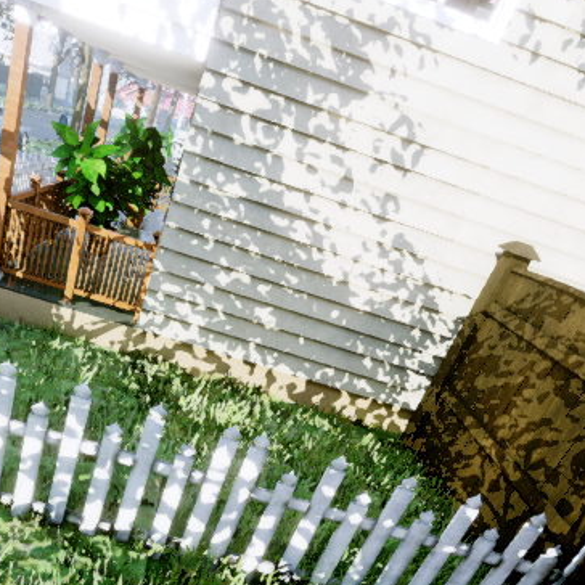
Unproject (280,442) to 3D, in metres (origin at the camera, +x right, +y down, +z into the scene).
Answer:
(-0.13, 1.56, 5.17)

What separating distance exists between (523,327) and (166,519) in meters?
3.79

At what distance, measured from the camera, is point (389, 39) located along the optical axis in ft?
17.7

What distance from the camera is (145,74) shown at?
10.6m

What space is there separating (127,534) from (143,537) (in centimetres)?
11

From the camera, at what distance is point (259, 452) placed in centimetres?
306

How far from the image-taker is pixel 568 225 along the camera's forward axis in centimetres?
614

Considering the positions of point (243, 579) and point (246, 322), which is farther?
point (246, 322)

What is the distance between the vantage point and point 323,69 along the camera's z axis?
538 cm

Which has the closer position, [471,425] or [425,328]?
[471,425]

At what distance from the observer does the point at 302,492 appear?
4373 millimetres

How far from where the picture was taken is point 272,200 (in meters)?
5.64

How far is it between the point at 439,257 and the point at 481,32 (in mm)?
2047

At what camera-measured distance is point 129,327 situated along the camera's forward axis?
582 centimetres

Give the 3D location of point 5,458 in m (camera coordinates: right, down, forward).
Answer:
(-2.17, 1.25, 3.46)

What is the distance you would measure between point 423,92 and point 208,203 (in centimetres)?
230

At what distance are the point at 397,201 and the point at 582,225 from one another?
77.1 inches

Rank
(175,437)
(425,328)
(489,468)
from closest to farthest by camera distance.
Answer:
(175,437) < (489,468) < (425,328)

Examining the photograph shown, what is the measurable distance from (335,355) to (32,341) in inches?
136

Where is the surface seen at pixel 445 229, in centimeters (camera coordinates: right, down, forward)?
(156, -61, 596)

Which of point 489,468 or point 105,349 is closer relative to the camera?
point 489,468

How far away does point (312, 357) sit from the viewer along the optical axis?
618 centimetres

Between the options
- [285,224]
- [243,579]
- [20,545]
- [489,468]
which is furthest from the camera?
[285,224]
